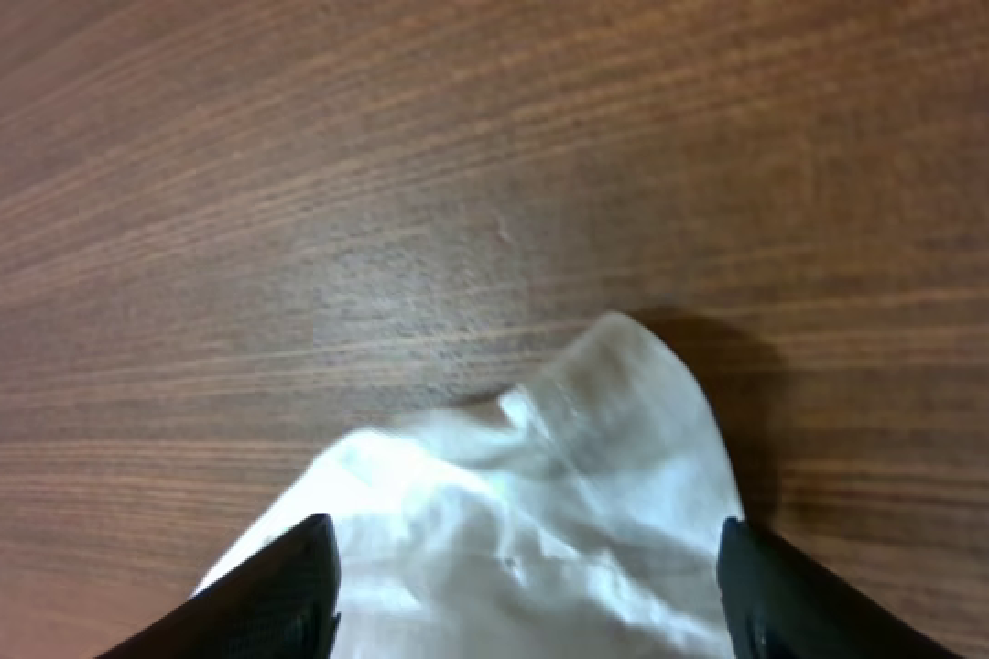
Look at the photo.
Operator: Need the left-right offset of the white cloth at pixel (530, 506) wrt the fingertips. Reply in plain English.
Robot: The horizontal offset in the image from the tool tip to the white cloth is 0.2 cm to the left.
